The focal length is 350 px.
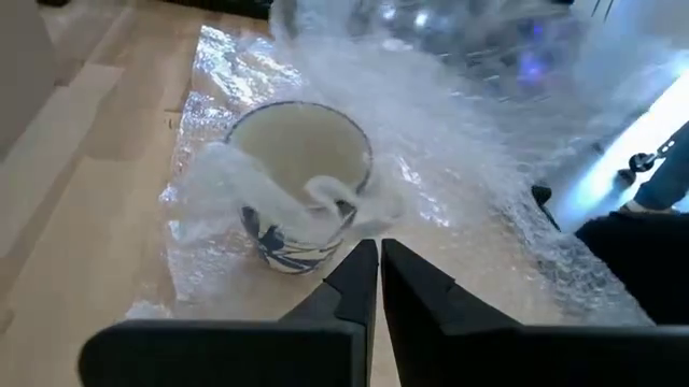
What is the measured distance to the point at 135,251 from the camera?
0.804 ft

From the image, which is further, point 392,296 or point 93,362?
point 392,296

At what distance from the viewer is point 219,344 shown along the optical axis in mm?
36

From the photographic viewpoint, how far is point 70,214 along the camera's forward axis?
0.253 m

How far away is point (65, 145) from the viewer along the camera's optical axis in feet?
0.970

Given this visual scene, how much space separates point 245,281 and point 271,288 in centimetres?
1.9

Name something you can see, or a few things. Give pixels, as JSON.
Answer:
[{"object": "blue-patterned mug", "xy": [296, 188]}, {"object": "bubble wrap", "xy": [463, 140]}]

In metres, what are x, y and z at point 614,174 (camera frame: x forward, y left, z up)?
(2.140, -1.655, 0.141)

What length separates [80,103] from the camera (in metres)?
0.337

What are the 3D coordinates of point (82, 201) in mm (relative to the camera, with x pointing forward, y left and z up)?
(262, 202, -3)

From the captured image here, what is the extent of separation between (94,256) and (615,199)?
2404 mm

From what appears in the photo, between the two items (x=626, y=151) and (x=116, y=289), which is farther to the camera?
(x=626, y=151)

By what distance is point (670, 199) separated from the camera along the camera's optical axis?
1.768 m

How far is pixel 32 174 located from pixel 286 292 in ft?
0.722

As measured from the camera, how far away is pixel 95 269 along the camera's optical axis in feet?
0.753

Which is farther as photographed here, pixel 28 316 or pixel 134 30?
pixel 134 30

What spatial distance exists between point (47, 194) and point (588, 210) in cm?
216.5

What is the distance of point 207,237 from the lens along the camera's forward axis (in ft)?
0.870
